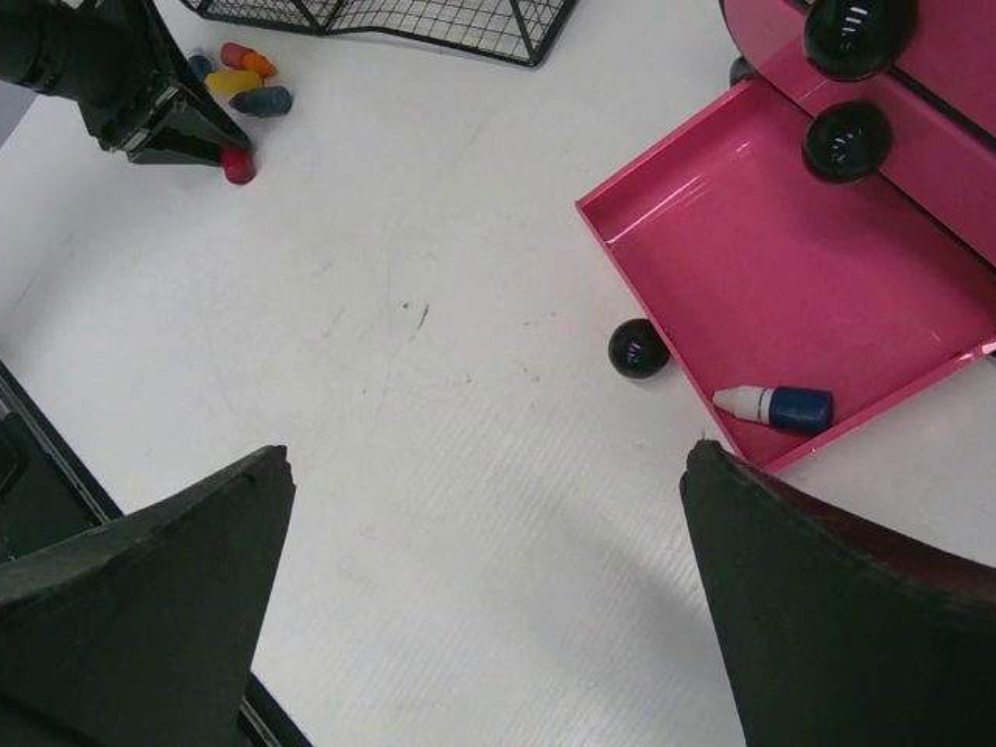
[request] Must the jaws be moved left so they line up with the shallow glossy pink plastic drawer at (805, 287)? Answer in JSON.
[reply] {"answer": false}
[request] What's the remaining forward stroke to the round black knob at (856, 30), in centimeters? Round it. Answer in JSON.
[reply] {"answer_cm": 12}
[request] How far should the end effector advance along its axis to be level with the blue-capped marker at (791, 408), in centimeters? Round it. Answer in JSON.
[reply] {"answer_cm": 10}
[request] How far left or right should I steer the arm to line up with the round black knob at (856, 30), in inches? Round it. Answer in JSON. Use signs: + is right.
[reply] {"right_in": 4}
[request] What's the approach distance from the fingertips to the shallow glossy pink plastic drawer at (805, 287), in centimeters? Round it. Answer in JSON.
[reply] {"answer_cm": 16}
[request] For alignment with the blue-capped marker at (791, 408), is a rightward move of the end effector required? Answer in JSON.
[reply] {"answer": true}
